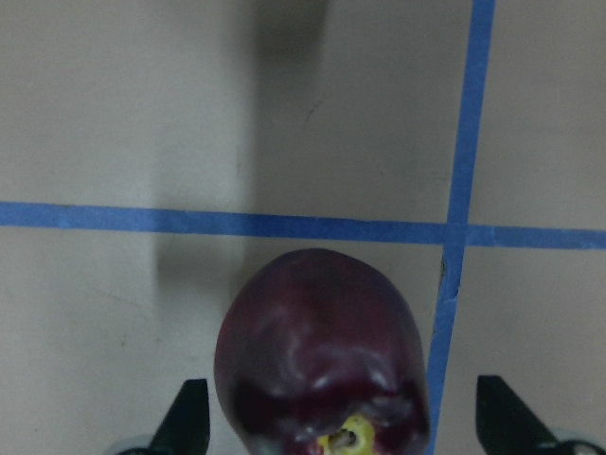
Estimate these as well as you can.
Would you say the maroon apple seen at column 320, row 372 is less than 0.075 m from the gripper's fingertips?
Yes.

